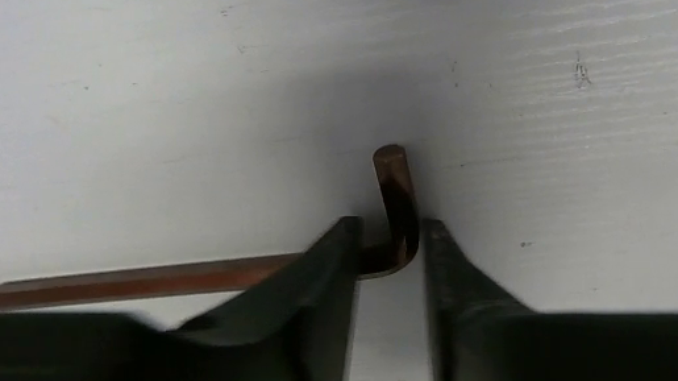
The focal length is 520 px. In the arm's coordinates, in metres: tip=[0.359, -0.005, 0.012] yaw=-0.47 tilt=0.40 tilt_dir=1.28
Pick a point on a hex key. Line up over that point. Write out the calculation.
Hex key: pixel (385, 259)
Spot straight below the gripper: (390, 230)
Offset right in the picture ≈ -0.002 m
Offset up in the picture ≈ -0.010 m
Picture right, in the arm's axes = (cos(yaw), sin(yaw)) = (cos(-0.47), sin(-0.47)) = (0.892, -0.453)
Picture up, in the arm's axes = (-sin(yaw), cos(yaw)) = (0.453, 0.892)
Move = offset right × picture right + offset up × picture up = -0.002 × (0.892, -0.453) + (-0.010) × (0.453, 0.892) = (-0.006, -0.008) m
Target = tip + move = (0.359, -0.005) + (-0.006, -0.008) = (0.353, -0.013) m
Length of the move = √((-0.006)² + (-0.008)²) = 0.010 m
Lined up before moving (within 0.02 m)? 0.010 < 0.02, so yes
